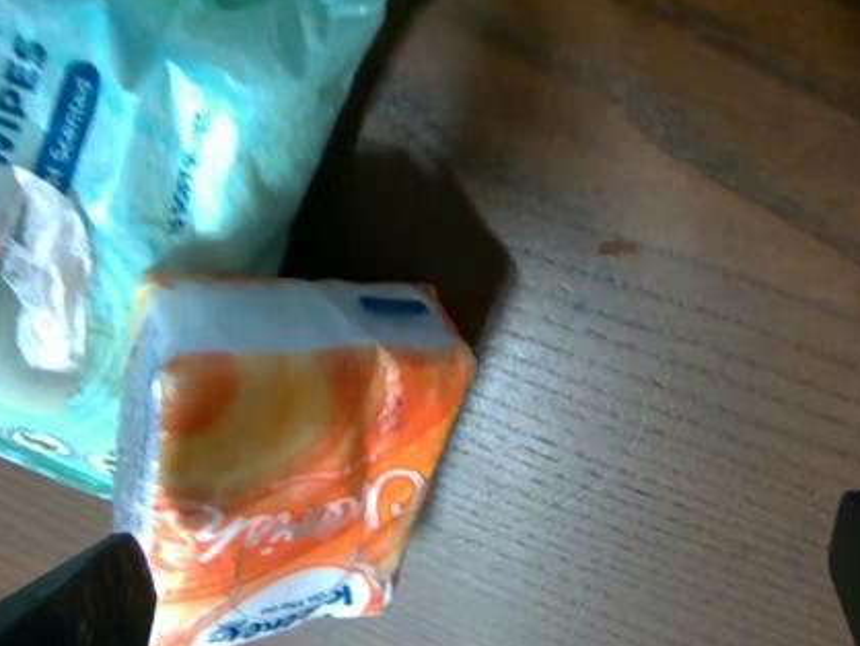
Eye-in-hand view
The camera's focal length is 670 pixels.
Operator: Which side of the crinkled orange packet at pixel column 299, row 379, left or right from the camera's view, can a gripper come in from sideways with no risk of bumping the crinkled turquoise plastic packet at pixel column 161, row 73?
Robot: right
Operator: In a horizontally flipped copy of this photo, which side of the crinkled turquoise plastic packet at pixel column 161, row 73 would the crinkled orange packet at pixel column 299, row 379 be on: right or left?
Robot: left
